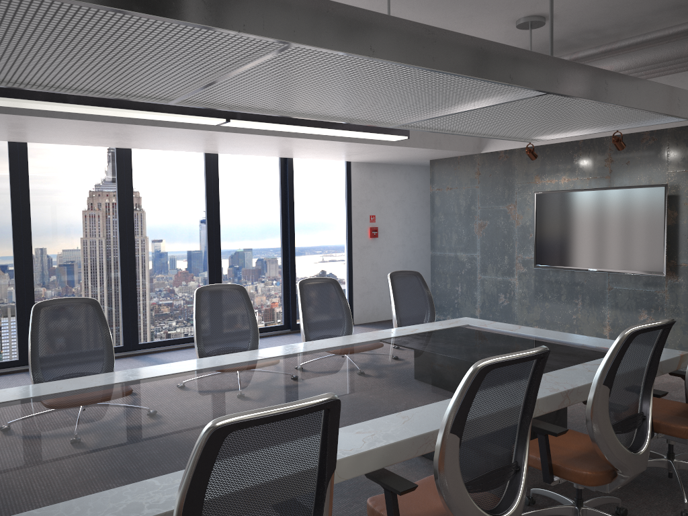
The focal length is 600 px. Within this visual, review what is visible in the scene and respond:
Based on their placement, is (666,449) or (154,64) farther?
(666,449)

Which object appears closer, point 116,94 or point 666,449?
point 116,94

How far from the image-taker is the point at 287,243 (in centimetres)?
872

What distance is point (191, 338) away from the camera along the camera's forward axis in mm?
7909

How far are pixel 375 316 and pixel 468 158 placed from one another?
293 cm

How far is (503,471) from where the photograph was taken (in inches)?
86.9

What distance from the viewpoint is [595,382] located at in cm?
262

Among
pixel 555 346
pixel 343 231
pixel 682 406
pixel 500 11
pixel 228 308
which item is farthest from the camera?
pixel 343 231

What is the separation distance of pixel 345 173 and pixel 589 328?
422 cm

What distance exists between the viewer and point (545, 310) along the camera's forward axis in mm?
7525

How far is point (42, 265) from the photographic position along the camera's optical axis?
22.4ft

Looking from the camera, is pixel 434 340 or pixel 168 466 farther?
pixel 434 340

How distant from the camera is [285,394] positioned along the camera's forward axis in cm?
303

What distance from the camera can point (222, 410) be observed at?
2773 millimetres

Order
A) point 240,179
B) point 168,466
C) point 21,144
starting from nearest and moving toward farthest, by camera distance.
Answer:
point 168,466, point 21,144, point 240,179

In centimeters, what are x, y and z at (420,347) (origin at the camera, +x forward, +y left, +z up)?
(409, -52, -62)

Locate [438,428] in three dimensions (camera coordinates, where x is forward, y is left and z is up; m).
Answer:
(2.48, -0.39, -0.71)

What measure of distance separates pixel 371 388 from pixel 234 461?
160cm

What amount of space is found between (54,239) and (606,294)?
6402mm

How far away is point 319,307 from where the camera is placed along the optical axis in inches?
187

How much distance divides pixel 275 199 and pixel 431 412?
246 inches

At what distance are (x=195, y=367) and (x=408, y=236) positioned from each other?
6786 mm

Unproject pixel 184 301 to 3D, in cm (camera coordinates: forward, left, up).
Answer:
(785, 210, -57)
